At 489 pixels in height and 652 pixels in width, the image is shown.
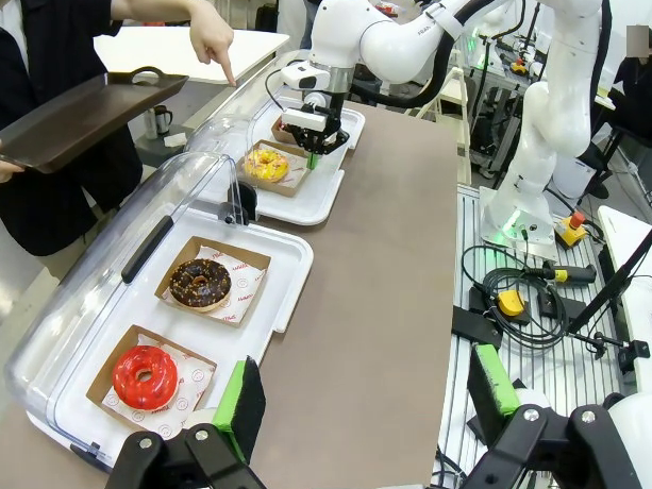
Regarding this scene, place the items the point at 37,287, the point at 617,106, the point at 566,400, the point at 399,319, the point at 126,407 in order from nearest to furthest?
the point at 126,407 < the point at 399,319 < the point at 566,400 < the point at 37,287 < the point at 617,106

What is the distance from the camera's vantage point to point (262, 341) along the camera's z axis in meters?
0.53

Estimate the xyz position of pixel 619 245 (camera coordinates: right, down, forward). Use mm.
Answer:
(852, 0, 891)

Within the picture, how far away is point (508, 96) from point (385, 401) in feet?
8.56

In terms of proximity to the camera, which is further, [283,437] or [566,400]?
[566,400]

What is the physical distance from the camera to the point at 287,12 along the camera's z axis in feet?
8.41

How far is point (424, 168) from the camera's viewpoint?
2.885 feet

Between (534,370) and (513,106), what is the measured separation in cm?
206.8

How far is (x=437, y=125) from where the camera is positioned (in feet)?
3.39

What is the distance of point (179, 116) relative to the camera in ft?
7.76

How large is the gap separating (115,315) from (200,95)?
97.87 inches

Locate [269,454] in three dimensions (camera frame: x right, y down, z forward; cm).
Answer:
(-7.1, 26.2, 42.9)

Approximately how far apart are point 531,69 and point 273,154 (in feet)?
6.77

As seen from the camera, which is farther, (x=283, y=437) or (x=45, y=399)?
(x=283, y=437)

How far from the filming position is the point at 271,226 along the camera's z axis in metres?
0.69

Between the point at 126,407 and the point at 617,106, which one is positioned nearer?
the point at 126,407

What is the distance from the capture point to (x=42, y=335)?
0.31 metres

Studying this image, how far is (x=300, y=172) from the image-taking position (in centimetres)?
79.8

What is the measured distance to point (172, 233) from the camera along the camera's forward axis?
651 mm

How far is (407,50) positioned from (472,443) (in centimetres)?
67.2

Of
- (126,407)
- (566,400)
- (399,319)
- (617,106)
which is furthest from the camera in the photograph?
(617,106)

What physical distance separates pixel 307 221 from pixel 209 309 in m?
0.24

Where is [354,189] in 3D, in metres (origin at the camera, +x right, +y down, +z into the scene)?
(0.059, -0.113, 0.792)
